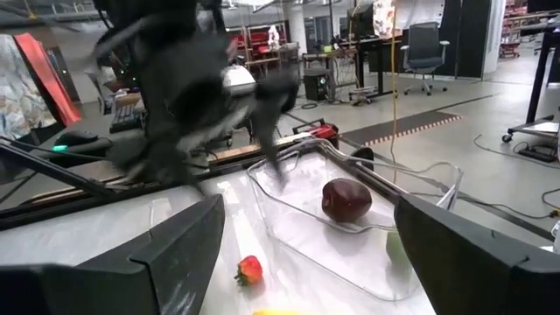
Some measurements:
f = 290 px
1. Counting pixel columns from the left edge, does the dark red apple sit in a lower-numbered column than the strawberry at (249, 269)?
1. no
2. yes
1. no
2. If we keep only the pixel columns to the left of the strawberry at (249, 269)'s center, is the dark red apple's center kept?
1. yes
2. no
2. no
